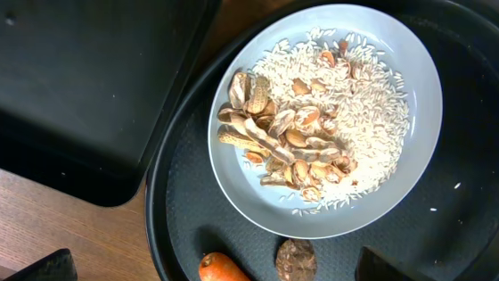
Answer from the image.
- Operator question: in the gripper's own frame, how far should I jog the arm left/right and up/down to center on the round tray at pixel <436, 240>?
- 219 millimetres to the right / 126 millimetres down
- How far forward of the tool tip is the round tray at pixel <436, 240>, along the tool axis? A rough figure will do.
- 153 millimetres
